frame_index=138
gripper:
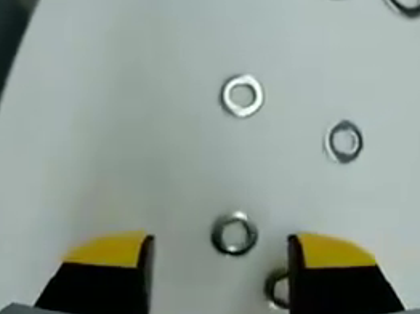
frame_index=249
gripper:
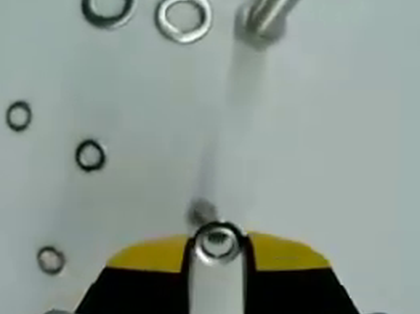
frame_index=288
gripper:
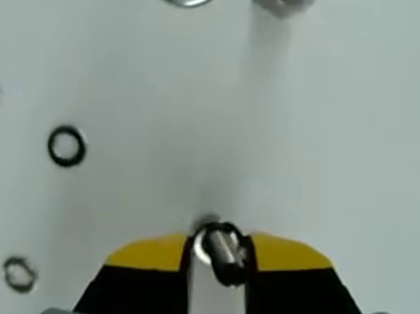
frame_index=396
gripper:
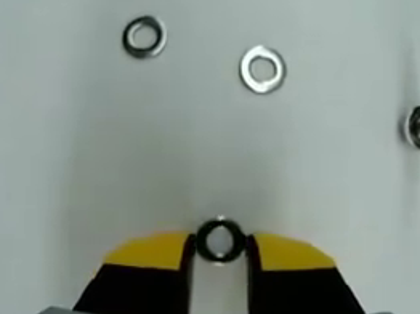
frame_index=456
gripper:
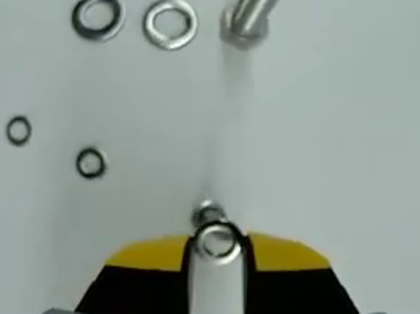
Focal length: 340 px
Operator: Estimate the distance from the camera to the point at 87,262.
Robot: 0.193 m.
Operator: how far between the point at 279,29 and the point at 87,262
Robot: 0.198 m.
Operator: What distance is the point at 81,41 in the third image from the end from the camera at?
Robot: 0.146 m.
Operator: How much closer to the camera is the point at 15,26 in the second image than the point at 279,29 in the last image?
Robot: 0.035 m.
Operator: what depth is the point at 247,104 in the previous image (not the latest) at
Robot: 0.135 m.
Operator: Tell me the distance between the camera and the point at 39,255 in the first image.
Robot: 0.141 m.
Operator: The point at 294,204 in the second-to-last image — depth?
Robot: 0.133 m.
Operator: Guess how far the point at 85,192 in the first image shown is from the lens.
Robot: 0.145 m.
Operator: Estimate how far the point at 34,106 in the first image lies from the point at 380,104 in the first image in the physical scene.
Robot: 0.170 m.
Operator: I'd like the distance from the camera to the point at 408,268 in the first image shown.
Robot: 0.142 m.
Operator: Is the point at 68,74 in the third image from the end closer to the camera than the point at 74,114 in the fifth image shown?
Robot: Yes.
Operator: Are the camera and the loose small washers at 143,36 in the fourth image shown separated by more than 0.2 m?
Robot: No.
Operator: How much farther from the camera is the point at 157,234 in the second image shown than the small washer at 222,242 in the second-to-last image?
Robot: 0.063 m.
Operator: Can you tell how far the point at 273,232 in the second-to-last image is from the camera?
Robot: 0.133 m.
